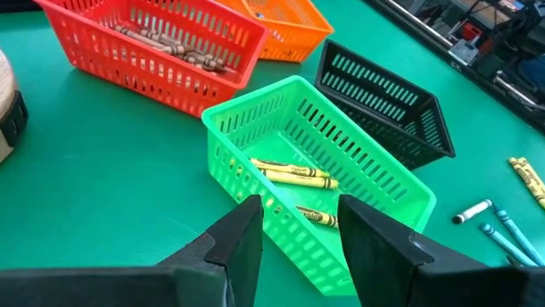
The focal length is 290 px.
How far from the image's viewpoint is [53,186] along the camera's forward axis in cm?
18.0

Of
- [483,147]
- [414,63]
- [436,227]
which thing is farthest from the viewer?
[414,63]

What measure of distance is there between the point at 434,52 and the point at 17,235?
2.668 ft

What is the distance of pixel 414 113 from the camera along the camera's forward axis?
370 mm

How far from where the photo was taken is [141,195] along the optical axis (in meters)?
0.199

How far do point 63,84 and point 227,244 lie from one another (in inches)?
9.24

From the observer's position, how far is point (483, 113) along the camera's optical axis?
58.1cm

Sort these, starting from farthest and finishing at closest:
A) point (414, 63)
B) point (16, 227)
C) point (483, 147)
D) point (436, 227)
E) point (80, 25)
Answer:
point (414, 63) → point (483, 147) → point (436, 227) → point (80, 25) → point (16, 227)

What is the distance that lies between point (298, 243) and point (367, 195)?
0.331ft

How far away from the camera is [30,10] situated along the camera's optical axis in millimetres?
259

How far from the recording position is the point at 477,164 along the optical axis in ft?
1.389

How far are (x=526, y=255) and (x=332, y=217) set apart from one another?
26.6 cm

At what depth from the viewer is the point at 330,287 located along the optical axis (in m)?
0.193

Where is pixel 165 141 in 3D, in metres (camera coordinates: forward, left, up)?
(0.233, 0.086, 0.010)

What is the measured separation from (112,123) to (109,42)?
5.9cm

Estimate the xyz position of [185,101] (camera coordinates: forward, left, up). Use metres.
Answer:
(0.241, 0.073, 0.043)

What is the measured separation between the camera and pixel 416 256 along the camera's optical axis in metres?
0.061

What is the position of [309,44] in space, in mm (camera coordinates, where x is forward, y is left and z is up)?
(352, -44, 133)

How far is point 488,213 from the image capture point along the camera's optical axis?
0.353m

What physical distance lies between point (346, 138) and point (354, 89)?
0.479 ft

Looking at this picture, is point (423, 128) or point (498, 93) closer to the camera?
point (423, 128)

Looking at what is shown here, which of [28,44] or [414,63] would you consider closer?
[28,44]

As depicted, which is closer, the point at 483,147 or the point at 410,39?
the point at 483,147
